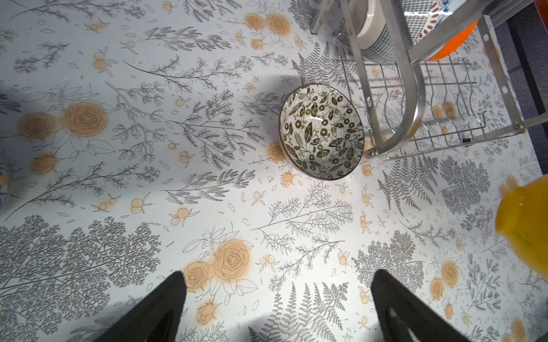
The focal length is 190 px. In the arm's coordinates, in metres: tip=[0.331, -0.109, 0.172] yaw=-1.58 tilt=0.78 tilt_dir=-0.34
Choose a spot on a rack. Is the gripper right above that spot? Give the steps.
Rack: at (411, 124)
Going straight down, the gripper lands at: (238, 245)
Gap right in the picture ≈ 0.144 m
Gap up in the picture ≈ 0.112 m
Picture right, in the arm's axes = (cos(yaw), sin(yaw)) = (cos(-1.58), sin(-1.58)) = (-0.009, -1.000)
Picture up, in the arm's axes = (-sin(yaw), cos(yaw)) = (1.000, -0.009)
Move = gap right · picture right + gap up · picture up = 0.144 · (-0.009, -1.000) + 0.112 · (1.000, -0.009) = (0.111, -0.145) m
Goal = tip + move = (0.331, -0.109) + (0.111, -0.145) = (0.442, -0.254) m
Length of the move = √(0.111² + (-0.145)²) = 0.183 m
Lined up (within 0.02 m)? 0.183 ≥ 0.02, so no
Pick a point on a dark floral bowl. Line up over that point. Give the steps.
Dark floral bowl: at (320, 121)
Going straight down, the gripper lands at: (238, 245)
Gap right in the picture ≈ 0.110 m
Gap up in the picture ≈ 0.162 m
Picture right, in the arm's axes = (cos(yaw), sin(yaw)) = (cos(-1.58), sin(-1.58)) = (-0.009, -1.000)
Picture up, in the arm's axes = (-sin(yaw), cos(yaw)) = (1.000, -0.009)
Move = gap right · picture right + gap up · picture up = 0.110 · (-0.009, -1.000) + 0.162 · (1.000, -0.009) = (0.161, -0.111) m
Goal = tip + move = (0.331, -0.109) + (0.161, -0.111) = (0.492, -0.220) m
Length of the move = √(0.161² + (-0.111)²) = 0.196 m
Lined up already (within 0.02 m)? 0.196 ≥ 0.02, so no
